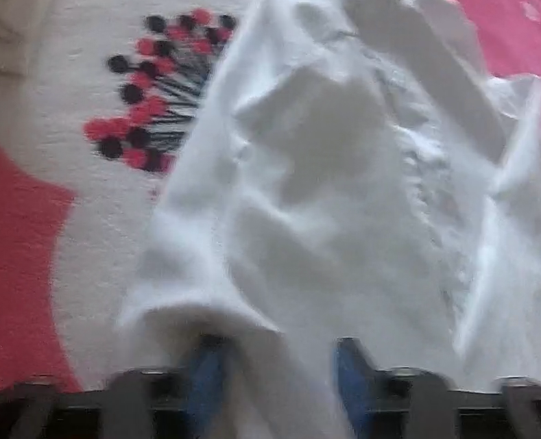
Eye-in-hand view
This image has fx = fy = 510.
- the spot at (518, 211) range from camera: 30.5 centimeters
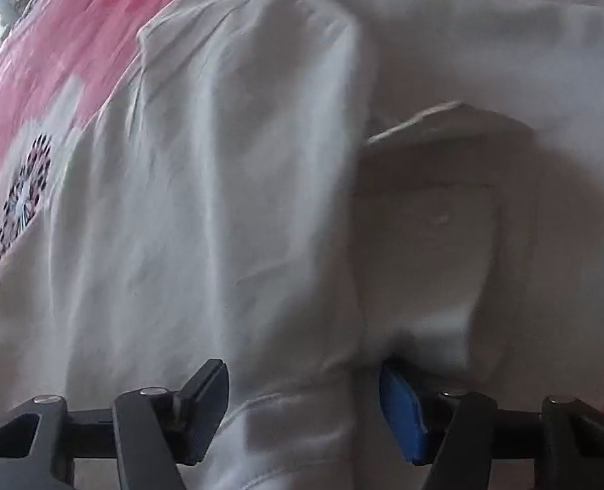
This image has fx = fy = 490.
- the spot at (135, 285) range from camera: 21.2 centimeters
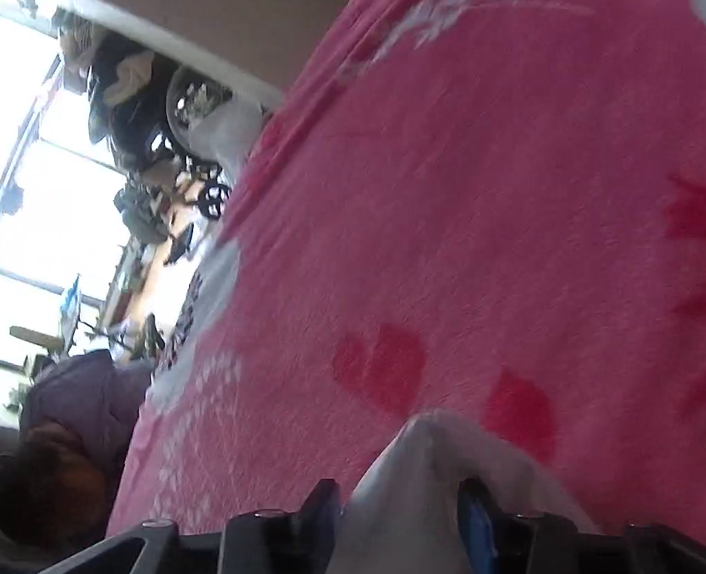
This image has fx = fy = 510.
- the spot at (160, 168) range from camera: 183.1 centimeters
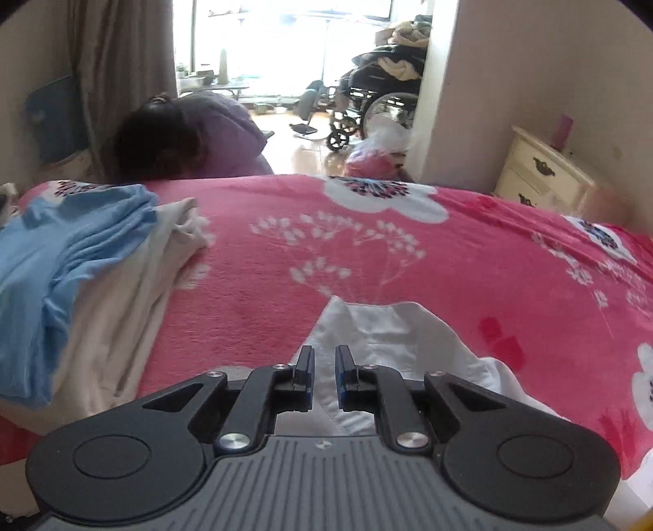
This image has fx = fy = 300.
- the spot at (166, 266) range from camera: 28.1 centimeters
